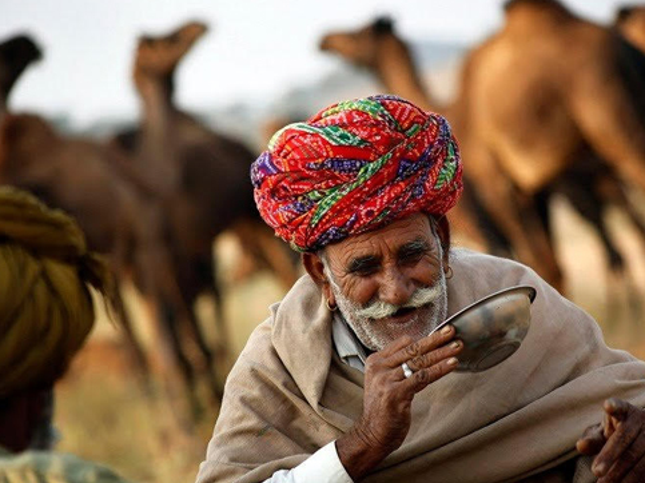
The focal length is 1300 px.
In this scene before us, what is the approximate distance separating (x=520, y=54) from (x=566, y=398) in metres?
7.40

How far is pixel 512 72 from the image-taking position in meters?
10.5

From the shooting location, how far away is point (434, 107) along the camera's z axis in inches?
521

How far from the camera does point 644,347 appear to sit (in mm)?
10655

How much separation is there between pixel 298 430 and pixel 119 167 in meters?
8.80

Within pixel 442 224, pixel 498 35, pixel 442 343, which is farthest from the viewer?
pixel 498 35

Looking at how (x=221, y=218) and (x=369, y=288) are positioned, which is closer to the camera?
(x=369, y=288)

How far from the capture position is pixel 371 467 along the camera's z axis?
3156 mm

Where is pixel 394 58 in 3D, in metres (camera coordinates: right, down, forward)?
(0.74, -1.89, 13.41)

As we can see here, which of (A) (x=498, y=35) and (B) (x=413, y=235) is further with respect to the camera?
(A) (x=498, y=35)

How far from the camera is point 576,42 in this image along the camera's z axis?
1020cm

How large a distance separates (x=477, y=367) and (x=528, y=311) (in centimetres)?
19

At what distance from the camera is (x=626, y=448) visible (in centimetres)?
301

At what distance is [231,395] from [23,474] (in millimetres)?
1194

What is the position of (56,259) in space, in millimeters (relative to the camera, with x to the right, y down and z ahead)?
(-584, 40, 2861)

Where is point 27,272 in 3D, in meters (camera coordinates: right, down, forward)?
(-0.61, 0.06, 2.70)

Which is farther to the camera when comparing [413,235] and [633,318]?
[633,318]

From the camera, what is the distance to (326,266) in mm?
3492

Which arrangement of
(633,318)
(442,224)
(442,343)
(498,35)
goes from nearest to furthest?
(442,343) < (442,224) < (498,35) < (633,318)

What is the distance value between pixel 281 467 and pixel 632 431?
0.89 m

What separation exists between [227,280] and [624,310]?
9.73 m

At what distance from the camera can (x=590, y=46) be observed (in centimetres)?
1014

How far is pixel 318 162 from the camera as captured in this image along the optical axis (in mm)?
3314
